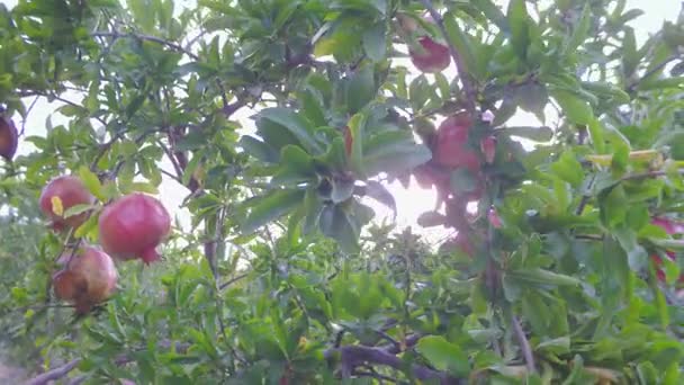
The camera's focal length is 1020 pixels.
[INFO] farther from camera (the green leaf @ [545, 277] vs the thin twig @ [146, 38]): thin twig
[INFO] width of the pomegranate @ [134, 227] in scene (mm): 83
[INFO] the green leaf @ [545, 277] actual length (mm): 67
